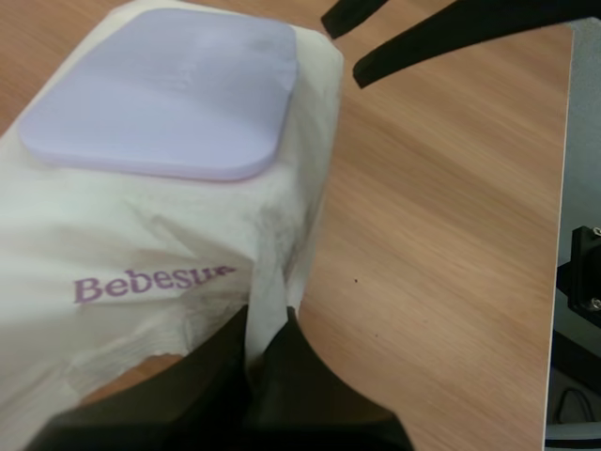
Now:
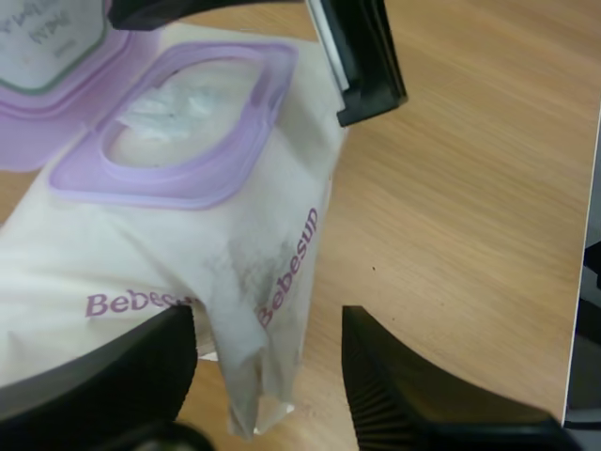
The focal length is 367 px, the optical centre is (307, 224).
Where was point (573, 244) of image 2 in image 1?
[546, 263]
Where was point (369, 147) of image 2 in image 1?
[352, 156]
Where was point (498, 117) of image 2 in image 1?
[475, 136]
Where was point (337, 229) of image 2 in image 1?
[319, 238]
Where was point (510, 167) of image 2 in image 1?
[487, 185]
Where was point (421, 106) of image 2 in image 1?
[403, 119]
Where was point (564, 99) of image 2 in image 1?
[534, 124]
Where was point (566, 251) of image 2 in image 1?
[541, 270]
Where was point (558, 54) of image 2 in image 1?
[526, 82]
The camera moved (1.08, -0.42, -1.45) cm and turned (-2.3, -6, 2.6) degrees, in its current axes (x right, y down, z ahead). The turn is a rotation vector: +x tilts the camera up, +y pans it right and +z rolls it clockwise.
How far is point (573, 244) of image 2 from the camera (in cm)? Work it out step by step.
Match in image 1: (546, 263)
Lens distortion: small
With the camera's turn undone = (546, 263) rotated by (2.3, 6, -2.6) degrees = (605, 238)
Shift in x = 605 - 573 = 32 px
Pixels from centre = 605 - 307 = 298 px
Depth = (focal length * move right - pixels from centre * move ahead) / shift = (367 * 1.08 - 298 * (-1.45)) / 32 = (396.36 - (-432.1)) / 32 = 828.46 / 32 = 25.9 cm
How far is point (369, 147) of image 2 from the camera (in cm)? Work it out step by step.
Match in image 1: (352, 156)
Lens distortion: small
With the camera's turn undone = (352, 156) rotated by (2.3, 6, -2.6) degrees = (389, 136)
Shift in x = 389 - 369 = 20 px
Pixels from centre = 389 - 307 = 82 px
Depth = (focal length * move right - pixels from centre * move ahead) / shift = (367 * 1.08 - 82 * (-1.45)) / 20 = (396.36 - (-118.9)) / 20 = 515.26 / 20 = 25.8 cm
